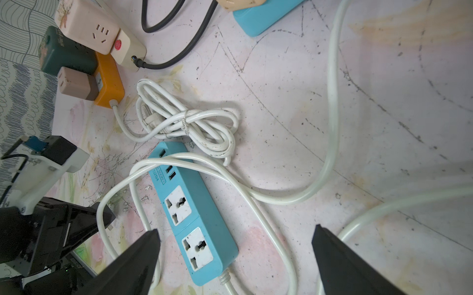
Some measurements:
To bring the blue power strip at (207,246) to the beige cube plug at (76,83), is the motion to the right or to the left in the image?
left
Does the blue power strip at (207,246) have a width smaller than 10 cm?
yes
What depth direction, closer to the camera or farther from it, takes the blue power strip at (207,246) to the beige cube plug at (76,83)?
farther
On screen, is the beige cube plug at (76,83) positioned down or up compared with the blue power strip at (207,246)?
up
